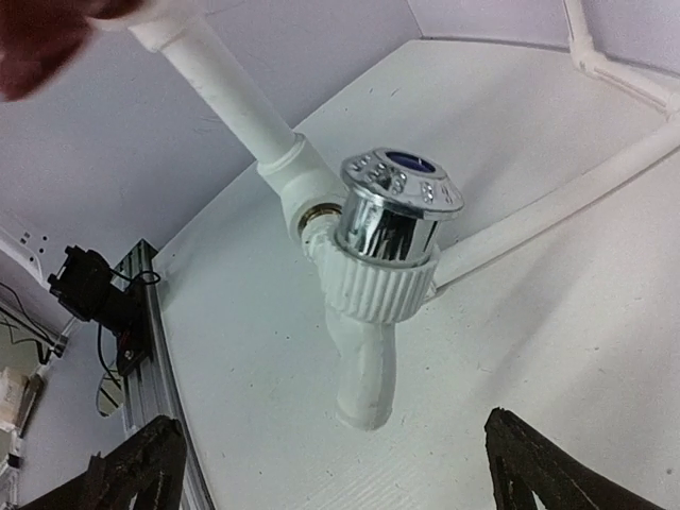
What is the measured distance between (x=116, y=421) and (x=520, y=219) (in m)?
0.531

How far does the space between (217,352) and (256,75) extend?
484mm

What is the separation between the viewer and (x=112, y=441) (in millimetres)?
386

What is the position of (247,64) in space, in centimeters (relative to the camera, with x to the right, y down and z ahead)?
(-15.3, -34.3, 58.5)

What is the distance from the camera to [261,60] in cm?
59.3

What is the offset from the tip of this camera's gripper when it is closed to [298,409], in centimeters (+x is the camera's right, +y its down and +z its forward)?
(-3.2, 8.2, 20.4)

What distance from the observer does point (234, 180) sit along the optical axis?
2.243 ft

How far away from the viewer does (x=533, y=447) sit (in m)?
0.071

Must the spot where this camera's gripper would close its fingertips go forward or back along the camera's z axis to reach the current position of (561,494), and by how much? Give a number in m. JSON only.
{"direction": "back", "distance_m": 0.037}

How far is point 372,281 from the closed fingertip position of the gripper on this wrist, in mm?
47

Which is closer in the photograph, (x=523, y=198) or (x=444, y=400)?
(x=444, y=400)

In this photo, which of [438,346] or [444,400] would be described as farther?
[438,346]

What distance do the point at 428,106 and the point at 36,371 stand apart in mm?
978

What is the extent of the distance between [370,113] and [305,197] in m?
0.421

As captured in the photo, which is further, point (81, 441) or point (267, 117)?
point (81, 441)

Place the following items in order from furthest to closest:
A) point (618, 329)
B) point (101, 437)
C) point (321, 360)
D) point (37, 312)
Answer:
point (37, 312) → point (101, 437) → point (321, 360) → point (618, 329)

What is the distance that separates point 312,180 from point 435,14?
26.13 inches

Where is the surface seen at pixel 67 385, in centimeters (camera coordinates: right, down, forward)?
(-50.2, 24.5, 53.9)

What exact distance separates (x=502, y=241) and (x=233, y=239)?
0.379m

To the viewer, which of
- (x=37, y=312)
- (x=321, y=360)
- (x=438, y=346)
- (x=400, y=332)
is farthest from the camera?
(x=37, y=312)

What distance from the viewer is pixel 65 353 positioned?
62.2 centimetres

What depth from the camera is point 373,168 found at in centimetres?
10.5

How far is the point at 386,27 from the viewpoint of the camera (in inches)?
25.90

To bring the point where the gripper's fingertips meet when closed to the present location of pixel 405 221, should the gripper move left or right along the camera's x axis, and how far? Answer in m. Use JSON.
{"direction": "right", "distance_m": 0.018}

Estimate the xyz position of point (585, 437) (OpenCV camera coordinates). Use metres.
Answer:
(0.159, 0.114, 0.173)

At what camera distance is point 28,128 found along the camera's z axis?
0.450 metres

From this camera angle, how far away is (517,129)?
364 millimetres
